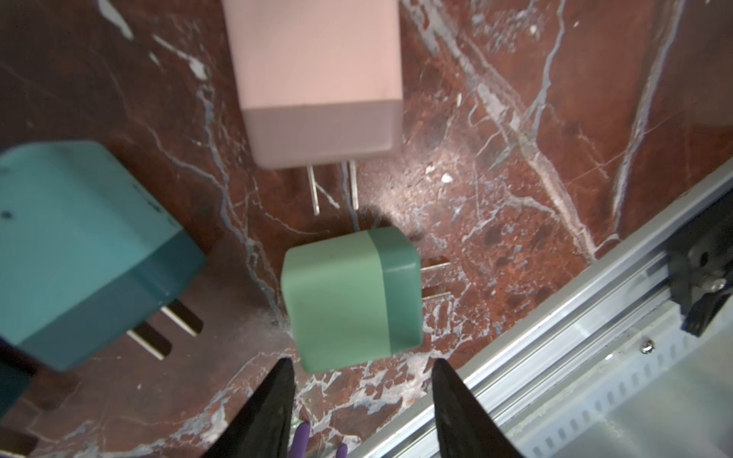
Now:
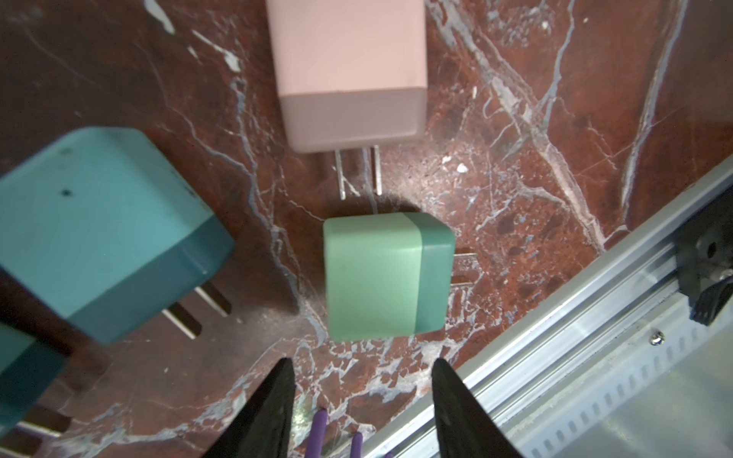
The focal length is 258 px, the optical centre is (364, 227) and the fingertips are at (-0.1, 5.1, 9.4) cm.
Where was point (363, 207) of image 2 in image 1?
[343, 219]
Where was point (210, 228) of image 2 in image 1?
[175, 246]
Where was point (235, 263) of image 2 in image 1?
[208, 278]
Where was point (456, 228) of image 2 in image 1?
[441, 239]
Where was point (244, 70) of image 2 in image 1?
[211, 77]
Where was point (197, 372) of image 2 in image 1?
[173, 388]
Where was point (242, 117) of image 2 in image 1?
[211, 127]
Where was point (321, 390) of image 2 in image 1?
[303, 403]
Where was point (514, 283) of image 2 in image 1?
[502, 293]
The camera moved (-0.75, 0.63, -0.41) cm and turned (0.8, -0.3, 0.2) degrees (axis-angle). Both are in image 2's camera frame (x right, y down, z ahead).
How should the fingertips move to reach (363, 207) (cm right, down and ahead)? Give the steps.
Same point in image 1: (343, 219)
Lens distortion: small
Corrected for the turn = (343, 219) rotated by (-0.8, 0.3, -0.2) degrees = (344, 223)
Parallax in x = 344 − 363 = -19 px
Pixels from centre = 344 − 364 = -20 px
Depth = (focal length × move right − pixels from centre × move ahead) ÷ parallax = (258 × (-0.75) − (-20) × (-0.41)) ÷ (-19) = (-193.5 − 8.2) ÷ (-19) = -201.7 ÷ (-19) = 10.6 cm
Right of the camera = (x − centre x) × depth ÷ focal length = (363 − 364) × 10.6 ÷ 258 = 0.0 cm
Down from the camera = (y − centre y) × depth ÷ focal length = (207 − 227) × 10.6 ÷ 258 = -0.8 cm
From the fingertips = (right, down, depth) − fingertips = (0.0, -0.8, 10.6) − (-0.1, 5.1, 9.4) = (0.1, -5.9, 1.2) cm
Between the fingers? no
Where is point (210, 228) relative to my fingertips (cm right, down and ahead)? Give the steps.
Same point in image 1: (175, 246)
Lens distortion: small
Corrected for the turn = (175, 246) rotated by (-0.8, 0.3, -0.2) degrees = (177, 250)
Parallax in x = 177 − 210 = -33 px
Pixels from centre = 177 − 364 = -187 px
Depth = (focal length × move right − pixels from centre × move ahead) ÷ parallax = (258 × (-0.75) − (-187) × (-0.41)) ÷ (-33) = (-193.5 − 76.67) ÷ (-33) = -270.17 ÷ (-33) = 8.2 cm
Right of the camera = (x − centre x) × depth ÷ focal length = (210 − 364) × 8.2 ÷ 258 = -4.9 cm
Down from the camera = (y − centre y) × depth ÷ focal length = (228 − 227) × 8.2 ÷ 258 = 0.0 cm
From the fingertips = (right, down, depth) − fingertips = (-4.9, 0.0, 8.2) − (-0.1, 5.1, 9.4) = (-4.8, -5.1, -1.2) cm
Between the fingers? no
